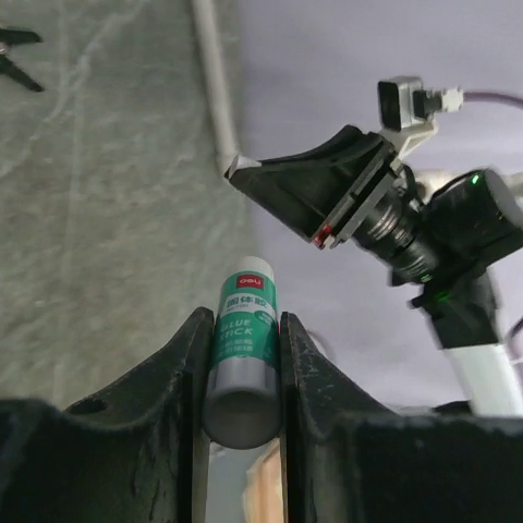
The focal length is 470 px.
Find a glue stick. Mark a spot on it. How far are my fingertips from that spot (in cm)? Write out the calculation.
Where the fingertips would meet: at (250, 319), depth ~ 14.9 cm
Glue stick: at (246, 296), depth ~ 14.5 cm
Forward = object depth - fingertip depth = 14.5 - 14.9 = -0.4 cm
Right of the fingertips ~ -0.1 cm
Down from the fingertips ~ -0.7 cm
Straight-line distance = sqrt(forward**2 + right**2 + down**2) = sqrt((-0.4)**2 + (-0.1)**2 + (-0.7)**2) = 0.8 cm
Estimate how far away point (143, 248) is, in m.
0.57
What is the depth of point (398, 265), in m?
0.43
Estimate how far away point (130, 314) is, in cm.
55.7
